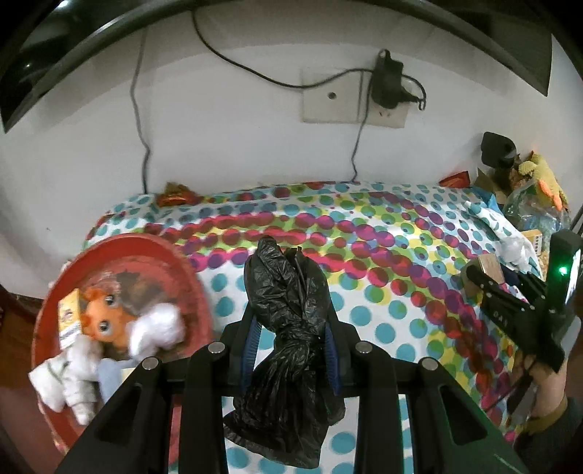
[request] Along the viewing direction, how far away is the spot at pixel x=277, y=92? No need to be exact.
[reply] 258 mm
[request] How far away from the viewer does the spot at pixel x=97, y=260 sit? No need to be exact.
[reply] 261 mm
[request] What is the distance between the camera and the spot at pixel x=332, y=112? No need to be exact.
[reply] 280 mm
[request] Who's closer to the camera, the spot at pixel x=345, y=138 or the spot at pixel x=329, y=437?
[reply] the spot at pixel x=329, y=437
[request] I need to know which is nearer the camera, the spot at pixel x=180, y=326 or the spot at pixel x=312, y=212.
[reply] the spot at pixel x=180, y=326
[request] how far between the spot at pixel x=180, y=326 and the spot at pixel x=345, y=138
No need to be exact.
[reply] 343 mm
